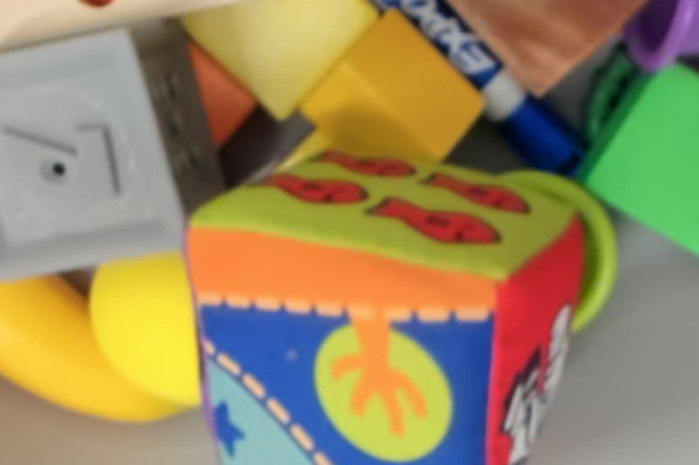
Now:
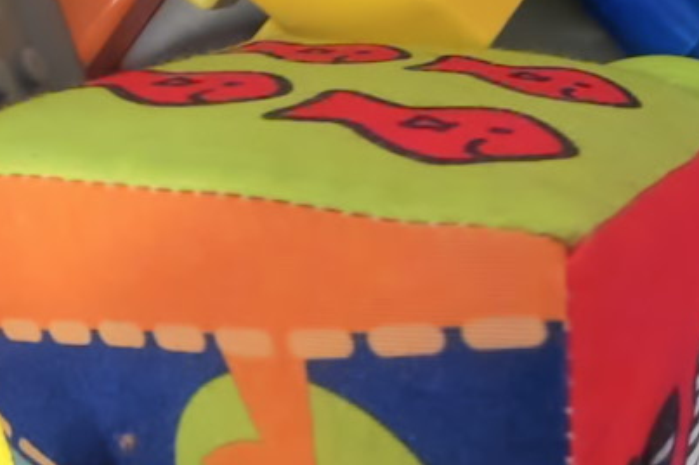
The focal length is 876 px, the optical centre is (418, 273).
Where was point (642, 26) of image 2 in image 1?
[535, 149]
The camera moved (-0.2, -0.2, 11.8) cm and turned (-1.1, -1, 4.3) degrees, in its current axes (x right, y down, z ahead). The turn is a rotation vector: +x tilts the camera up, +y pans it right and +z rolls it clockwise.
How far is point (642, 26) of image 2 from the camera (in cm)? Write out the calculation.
Match in image 1: (535, 149)
Lens distortion: small
Corrected for the turn = (535, 149) rotated by (1.1, 1, -4.3) degrees = (541, 122)
Disparity in x = 541 - 642 = -101 px
Pixels from centre = 541 - 418 = 123 px
Depth = (focal length · move right - pixels from centre · move ahead) / disparity = (876 · (-0.2) - 123 · 11.8) / (-101) = (-175.2 - 1451.4) / (-101) = -1626.6 / (-101) = 16.1 cm
